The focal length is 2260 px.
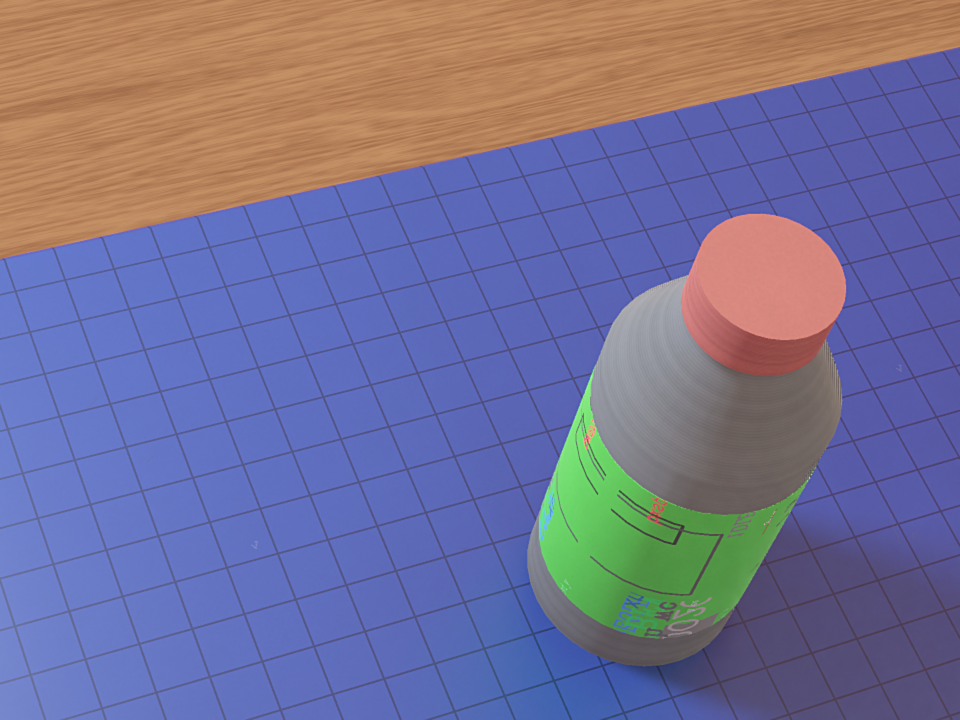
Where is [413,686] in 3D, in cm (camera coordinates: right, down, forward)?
(-1.5, 7.5, 51.7)

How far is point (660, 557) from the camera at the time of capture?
486mm

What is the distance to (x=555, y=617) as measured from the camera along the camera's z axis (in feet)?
1.74

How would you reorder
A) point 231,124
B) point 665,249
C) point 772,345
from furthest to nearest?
point 231,124 > point 665,249 > point 772,345

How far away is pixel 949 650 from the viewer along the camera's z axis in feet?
1.79

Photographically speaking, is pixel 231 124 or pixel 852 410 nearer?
pixel 852 410

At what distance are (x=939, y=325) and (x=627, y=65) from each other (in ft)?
3.80

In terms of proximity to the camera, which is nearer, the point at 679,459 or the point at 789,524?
the point at 679,459

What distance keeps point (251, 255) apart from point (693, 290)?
0.546ft

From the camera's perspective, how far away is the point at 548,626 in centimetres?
53.1

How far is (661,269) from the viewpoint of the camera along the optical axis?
594 millimetres

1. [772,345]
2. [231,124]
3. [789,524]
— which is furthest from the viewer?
[231,124]

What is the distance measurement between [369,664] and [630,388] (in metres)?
0.10

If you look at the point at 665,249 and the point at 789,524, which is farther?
the point at 665,249

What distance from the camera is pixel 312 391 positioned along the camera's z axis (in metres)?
0.56

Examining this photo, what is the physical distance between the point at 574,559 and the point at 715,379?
7.6 centimetres

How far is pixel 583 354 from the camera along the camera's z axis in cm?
57.5

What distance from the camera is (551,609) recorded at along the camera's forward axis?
1.734ft

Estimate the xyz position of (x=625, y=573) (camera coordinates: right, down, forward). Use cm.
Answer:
(3.2, 4.7, 49.6)

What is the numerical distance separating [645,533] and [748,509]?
24 mm

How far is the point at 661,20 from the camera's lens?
1767 millimetres

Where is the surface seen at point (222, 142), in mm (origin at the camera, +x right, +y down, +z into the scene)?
(-186, -157, 1631)

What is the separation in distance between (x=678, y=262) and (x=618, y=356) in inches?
5.30
